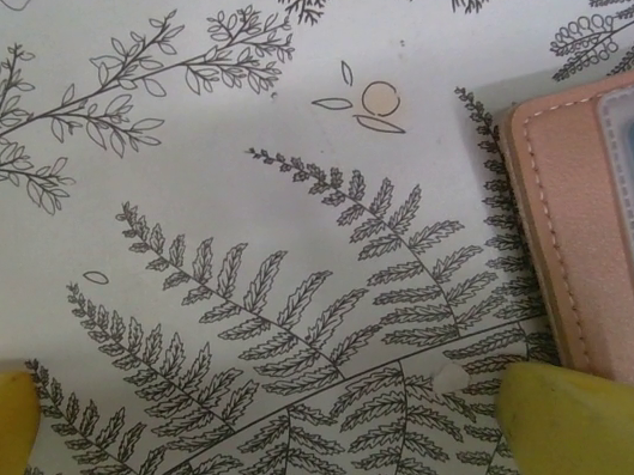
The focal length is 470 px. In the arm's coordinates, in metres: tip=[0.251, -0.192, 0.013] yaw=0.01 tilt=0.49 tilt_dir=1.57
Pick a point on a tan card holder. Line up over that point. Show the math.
Tan card holder: at (556, 152)
Going straight down, the gripper lands at: (269, 388)
Error right in the image ≈ 0.054 m
Error up in the image ≈ 0.045 m
Image right, in the arm's axes = (cos(yaw), sin(yaw)) = (cos(0.01), sin(0.01)) = (1.000, 0.010)
Image up, in the arm's axes = (-sin(yaw), cos(yaw)) = (-0.010, 1.000)
Move = error right · image right + error up · image up = 0.054 · (1.000, 0.010) + 0.045 · (-0.010, 1.000) = (0.054, 0.046) m
Target = tip + move = (0.251, -0.192) + (0.054, 0.046) = (0.305, -0.146) m
Length of the move = √(0.054² + 0.046²) = 0.071 m
Lined up already (within 0.02 m)? 0.071 ≥ 0.02, so no
